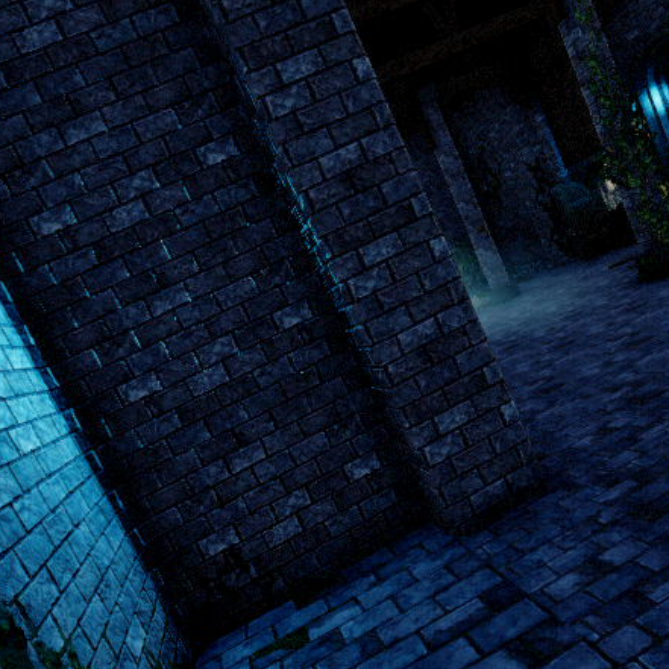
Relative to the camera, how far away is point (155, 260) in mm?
4166

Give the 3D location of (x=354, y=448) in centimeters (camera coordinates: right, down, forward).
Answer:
(17, 109, 449)

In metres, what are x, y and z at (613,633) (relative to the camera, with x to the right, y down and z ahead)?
(1.54, 1.67, 2.65)

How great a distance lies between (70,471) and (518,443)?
369cm

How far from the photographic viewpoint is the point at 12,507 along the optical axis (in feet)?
7.99

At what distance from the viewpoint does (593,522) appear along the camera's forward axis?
3659mm

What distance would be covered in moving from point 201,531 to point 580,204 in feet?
54.4

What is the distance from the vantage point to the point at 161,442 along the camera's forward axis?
13.4ft

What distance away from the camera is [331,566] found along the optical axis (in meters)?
4.38

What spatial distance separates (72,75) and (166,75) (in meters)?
0.76

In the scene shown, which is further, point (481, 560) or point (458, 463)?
point (458, 463)

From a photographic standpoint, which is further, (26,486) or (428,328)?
(428,328)

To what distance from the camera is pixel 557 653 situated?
2665 millimetres

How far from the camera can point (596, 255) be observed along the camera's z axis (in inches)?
665

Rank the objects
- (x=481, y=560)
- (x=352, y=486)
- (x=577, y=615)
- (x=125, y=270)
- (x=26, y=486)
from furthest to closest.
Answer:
(x=352, y=486), (x=125, y=270), (x=481, y=560), (x=577, y=615), (x=26, y=486)

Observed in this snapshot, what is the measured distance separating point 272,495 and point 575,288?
11408 millimetres

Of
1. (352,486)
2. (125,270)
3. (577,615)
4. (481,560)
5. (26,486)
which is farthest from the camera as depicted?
(352,486)

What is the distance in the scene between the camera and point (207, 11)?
4155mm

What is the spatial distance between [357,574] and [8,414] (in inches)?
124

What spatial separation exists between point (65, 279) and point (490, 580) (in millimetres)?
4118

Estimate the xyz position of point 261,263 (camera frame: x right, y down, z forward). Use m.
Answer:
(-0.67, -0.61, 4.38)

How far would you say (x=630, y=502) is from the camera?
146 inches

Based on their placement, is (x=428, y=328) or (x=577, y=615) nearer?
(x=577, y=615)
